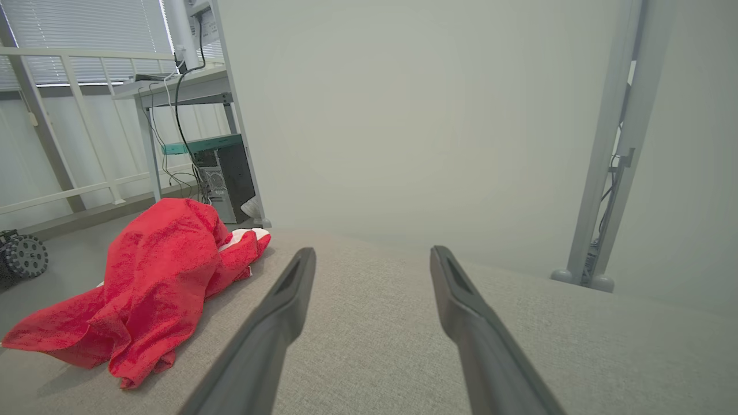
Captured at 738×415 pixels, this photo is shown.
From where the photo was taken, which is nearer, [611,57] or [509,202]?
[611,57]

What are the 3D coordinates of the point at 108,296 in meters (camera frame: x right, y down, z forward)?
(-0.271, 0.071, 0.288)

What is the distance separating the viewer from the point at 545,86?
1.684 ft

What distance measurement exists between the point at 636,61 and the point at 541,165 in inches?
8.25

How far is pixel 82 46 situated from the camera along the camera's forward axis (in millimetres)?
1604

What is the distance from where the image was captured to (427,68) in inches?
23.81

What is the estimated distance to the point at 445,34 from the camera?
0.567 metres

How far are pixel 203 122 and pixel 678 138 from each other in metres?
2.481

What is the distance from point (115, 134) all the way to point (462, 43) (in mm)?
2278

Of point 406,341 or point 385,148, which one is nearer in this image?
point 406,341

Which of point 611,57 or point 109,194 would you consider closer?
point 611,57

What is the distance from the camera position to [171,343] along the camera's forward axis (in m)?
0.277

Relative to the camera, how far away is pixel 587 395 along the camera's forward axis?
208 millimetres

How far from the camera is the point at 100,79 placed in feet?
5.605

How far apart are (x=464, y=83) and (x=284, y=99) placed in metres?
0.513

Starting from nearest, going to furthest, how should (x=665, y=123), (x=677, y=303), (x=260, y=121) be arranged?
1. (x=665, y=123)
2. (x=677, y=303)
3. (x=260, y=121)

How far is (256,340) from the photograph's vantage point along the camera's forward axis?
0.229ft

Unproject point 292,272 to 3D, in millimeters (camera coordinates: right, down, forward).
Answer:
(-25, 15, 94)

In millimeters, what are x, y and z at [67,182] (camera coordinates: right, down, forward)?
(-1846, -284, 1672)

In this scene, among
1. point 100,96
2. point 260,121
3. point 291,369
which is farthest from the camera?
point 100,96

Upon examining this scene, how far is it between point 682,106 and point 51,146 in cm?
263.2

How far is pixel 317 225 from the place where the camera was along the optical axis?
92.5 centimetres

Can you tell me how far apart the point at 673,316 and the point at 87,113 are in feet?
8.563
